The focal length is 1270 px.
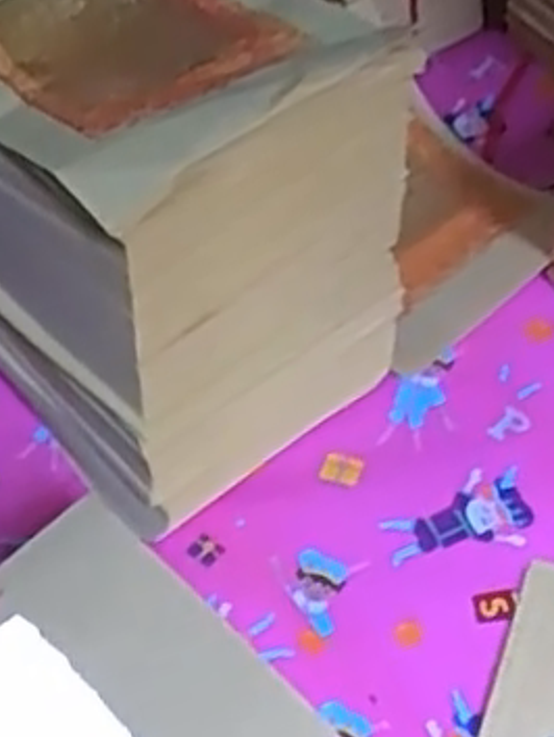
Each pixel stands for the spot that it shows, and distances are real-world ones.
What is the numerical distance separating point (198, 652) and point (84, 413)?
0.148 meters

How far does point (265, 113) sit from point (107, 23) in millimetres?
130

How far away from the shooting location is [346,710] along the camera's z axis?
23.65 inches

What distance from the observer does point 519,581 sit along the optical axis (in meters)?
0.638

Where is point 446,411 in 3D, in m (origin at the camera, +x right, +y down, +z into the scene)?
(0.091, 0.023, 0.695)

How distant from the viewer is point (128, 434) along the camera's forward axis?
58.0cm

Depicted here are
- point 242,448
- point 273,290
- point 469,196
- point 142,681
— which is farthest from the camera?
point 469,196

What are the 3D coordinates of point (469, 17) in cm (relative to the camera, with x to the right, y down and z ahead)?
(12.7, -23.3, 84.4)

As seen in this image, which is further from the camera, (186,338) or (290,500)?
(290,500)

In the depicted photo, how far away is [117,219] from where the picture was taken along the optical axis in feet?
1.563

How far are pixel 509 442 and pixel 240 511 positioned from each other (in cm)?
14.7

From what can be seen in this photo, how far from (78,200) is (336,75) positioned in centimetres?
11.4

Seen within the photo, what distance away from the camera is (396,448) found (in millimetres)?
685

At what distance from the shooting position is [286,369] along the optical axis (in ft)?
2.017

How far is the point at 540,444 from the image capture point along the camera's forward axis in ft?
2.241

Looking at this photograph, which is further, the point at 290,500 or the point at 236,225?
the point at 290,500

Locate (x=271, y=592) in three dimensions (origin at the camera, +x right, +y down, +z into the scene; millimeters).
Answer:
(-3, 112, 638)

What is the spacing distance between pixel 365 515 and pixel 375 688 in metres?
0.092

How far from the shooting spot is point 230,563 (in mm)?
649

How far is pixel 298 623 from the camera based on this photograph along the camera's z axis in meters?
0.630

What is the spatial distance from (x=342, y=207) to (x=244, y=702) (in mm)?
214

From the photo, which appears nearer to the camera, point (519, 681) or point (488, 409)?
point (519, 681)

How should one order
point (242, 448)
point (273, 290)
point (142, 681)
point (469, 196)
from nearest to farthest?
point (142, 681) < point (273, 290) < point (242, 448) < point (469, 196)
